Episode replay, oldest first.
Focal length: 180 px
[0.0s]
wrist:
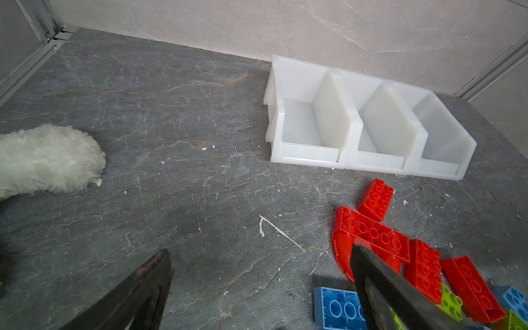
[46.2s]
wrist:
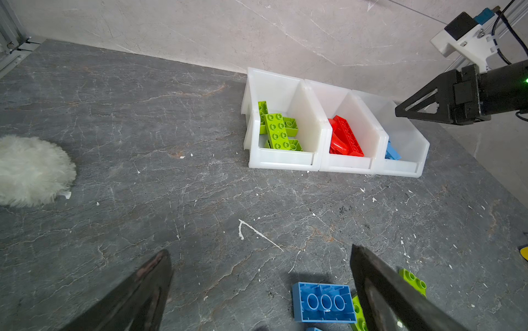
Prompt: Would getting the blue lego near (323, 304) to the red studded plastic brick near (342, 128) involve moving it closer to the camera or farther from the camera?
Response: farther

